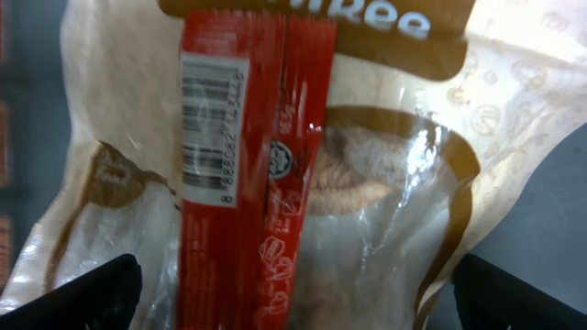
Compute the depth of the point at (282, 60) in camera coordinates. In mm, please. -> 66 mm
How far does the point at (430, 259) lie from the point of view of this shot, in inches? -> 3.3 in
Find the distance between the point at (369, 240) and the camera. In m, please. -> 0.081 m
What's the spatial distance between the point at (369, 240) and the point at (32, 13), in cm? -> 11.7 cm
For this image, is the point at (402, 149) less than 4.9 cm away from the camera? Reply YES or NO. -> NO
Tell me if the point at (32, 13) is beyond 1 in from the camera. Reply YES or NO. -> YES
